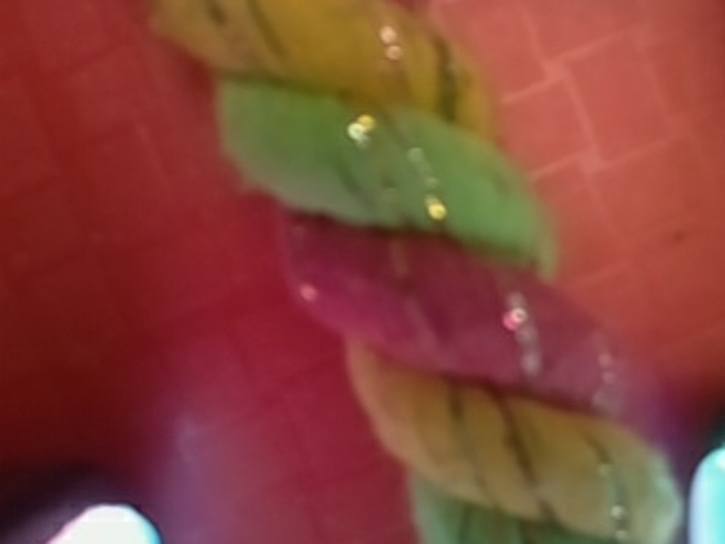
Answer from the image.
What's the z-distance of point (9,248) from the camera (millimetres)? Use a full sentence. Measured from the camera, point (9,248) is 72 mm away.
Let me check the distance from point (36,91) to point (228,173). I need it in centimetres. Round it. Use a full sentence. As the crow flies, point (36,91) to point (228,173) is 2 cm.
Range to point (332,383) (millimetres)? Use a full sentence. The camera is separated from point (332,383) by 71 mm.
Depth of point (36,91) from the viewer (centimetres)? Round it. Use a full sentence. In camera coordinates, point (36,91) has a depth of 7 cm.
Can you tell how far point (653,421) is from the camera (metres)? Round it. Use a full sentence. From the viewpoint of this photo, point (653,421) is 0.07 m away.
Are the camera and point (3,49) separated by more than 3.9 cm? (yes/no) Yes
